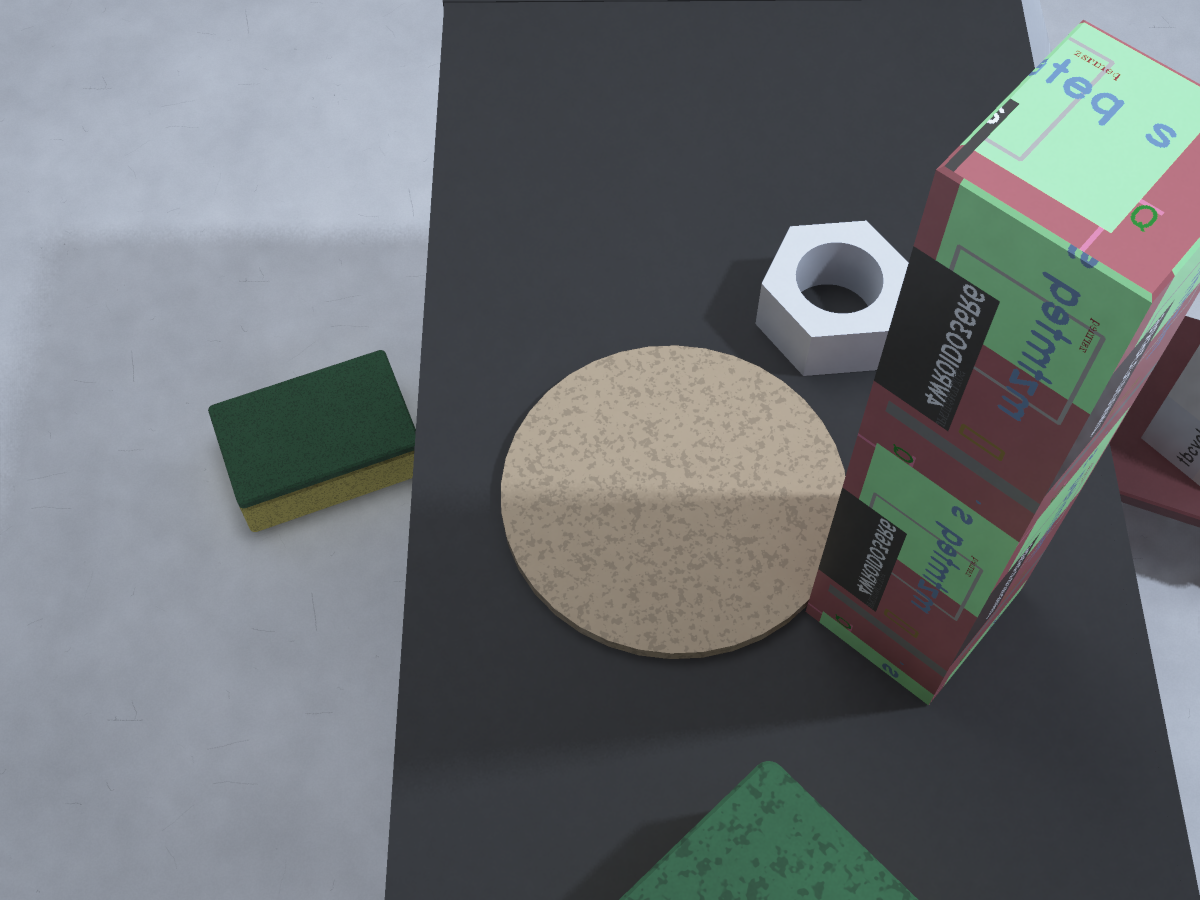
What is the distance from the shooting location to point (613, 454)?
408 mm

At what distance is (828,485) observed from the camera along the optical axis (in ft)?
1.324

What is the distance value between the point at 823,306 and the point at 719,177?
57mm

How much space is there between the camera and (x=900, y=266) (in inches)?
16.51

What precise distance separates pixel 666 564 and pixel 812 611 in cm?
4.0

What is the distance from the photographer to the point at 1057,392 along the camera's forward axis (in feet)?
0.827

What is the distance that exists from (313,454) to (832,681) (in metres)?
0.370

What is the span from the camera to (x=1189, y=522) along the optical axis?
63.9 cm

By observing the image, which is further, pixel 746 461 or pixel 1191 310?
pixel 1191 310

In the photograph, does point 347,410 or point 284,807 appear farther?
point 347,410

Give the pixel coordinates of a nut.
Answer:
(838, 265)

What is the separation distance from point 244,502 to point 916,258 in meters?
0.480

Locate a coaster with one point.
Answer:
[671,501]

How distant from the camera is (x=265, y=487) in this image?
26.82 inches

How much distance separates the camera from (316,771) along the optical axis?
64.8 cm

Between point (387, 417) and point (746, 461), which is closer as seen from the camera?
point (746, 461)

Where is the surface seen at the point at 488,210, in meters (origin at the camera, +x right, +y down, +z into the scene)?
(-0.034, -0.074, 0.456)

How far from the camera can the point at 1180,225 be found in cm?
22.8

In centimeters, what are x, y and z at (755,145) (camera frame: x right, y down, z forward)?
(4.9, -9.6, 46.8)
